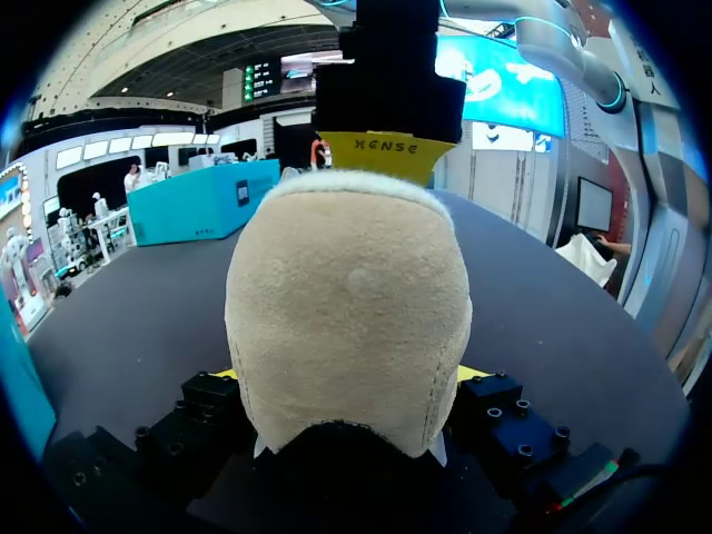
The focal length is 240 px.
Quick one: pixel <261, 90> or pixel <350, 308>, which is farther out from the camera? Pixel <261, 90>
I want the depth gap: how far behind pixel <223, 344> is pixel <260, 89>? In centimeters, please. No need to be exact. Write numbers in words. Four hundred thirteen centimetres
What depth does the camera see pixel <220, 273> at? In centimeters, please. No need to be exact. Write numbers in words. Twenty-seven centimetres
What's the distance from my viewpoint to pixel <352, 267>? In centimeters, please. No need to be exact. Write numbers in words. Five centimetres
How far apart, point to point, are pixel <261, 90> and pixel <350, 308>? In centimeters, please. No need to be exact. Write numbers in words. Six hundred seventy centimetres
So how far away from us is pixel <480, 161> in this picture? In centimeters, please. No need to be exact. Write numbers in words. Three hundred eighty-five centimetres
